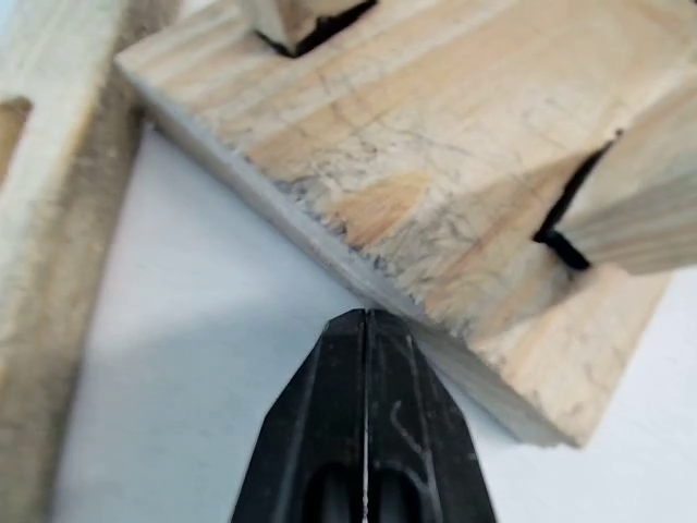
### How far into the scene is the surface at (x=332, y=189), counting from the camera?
Somewhere near 8.0 centimetres.

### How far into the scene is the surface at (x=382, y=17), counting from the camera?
Somewhere near 9.7 centimetres.

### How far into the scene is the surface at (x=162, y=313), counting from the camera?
Somewhere near 10.0 centimetres.

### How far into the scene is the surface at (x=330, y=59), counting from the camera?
Somewhere near 9.2 centimetres.

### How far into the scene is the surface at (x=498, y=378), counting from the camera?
Somewhere near 7.6 centimetres.

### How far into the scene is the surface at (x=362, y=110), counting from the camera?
Somewhere near 8.7 centimetres.

